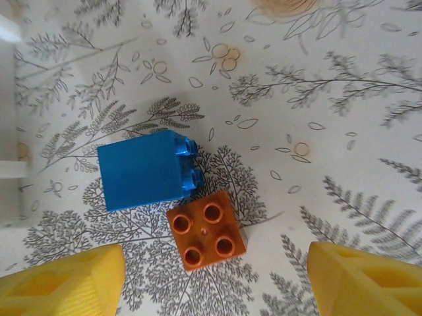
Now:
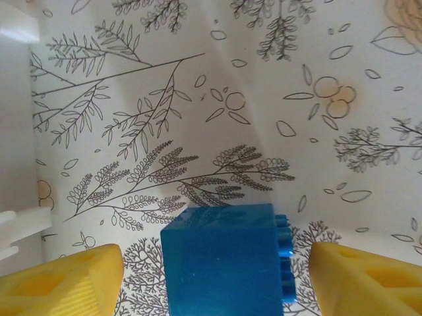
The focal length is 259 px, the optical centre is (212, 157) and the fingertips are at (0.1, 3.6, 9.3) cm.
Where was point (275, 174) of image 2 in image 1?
[191, 115]
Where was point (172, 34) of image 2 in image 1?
[115, 27]
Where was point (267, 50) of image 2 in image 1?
[179, 31]
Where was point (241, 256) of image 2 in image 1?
[151, 153]
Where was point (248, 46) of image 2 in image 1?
[167, 29]
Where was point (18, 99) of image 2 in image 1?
[3, 83]
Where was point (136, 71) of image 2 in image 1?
[91, 55]
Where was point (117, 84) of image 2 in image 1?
[78, 65]
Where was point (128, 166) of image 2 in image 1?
[87, 123]
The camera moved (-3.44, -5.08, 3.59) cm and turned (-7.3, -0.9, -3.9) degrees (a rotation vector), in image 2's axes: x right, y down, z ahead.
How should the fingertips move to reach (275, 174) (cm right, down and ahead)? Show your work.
Same point in image 1: (191, 115)
Lens distortion: small
With the camera's turn undone = (191, 115) rotated by (7.3, 0.9, 3.9) degrees = (199, 79)
Parallax in y = 79 − 174 = -95 px
Pixels from centre = 79 − 157 = -78 px
Depth = (focal length × move down − pixels from centre × move ahead) / parallax = (259 × (-5.08) − (-78) × 3.59) / (-95) = (-1315.72 − (-280.02)) / (-95) = -1035.7 / (-95) = 10.9 cm
Right of the camera = (x − centre x) × depth / focal length = (275 − 212) × 10.9 / 259 = 2.7 cm
Down from the camera = (y − centre y) × depth / focal length = (174 − 157) × 10.9 / 259 = 0.7 cm
From the fingertips = (right, down, depth) − fingertips = (2.7, 0.7, 10.9) − (0.1, 3.6, 9.3) = (2.6, -2.9, 1.6) cm
Between the fingers? no
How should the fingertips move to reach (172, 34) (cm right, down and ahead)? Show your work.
Same point in image 1: (115, 27)
Lens distortion: small
With the camera's turn undone = (115, 27) rotated by (7.3, 0.9, 3.9) degrees = (123, -23)
Parallax in y = -23 − 34 = -57 px
Pixels from centre = -23 − 157 = -180 px
Depth = (focal length × move down − pixels from centre × move ahead) / parallax = (259 × (-5.08) − (-180) × 3.59) / (-57) = (-1315.72 − (-646.2)) / (-57) = -669.52 / (-57) = 11.7 cm
Right of the camera = (x − centre x) × depth / focal length = (172 − 212) × 11.7 / 259 = -1.8 cm
Down from the camera = (y − centre y) × depth / focal length = (34 − 157) × 11.7 / 259 = -5.6 cm
From the fingertips = (right, down, depth) − fingertips = (-1.8, -5.6, 11.7) − (0.1, 3.6, 9.3) = (-1.9, -9.2, 2.4) cm
Between the fingers? no
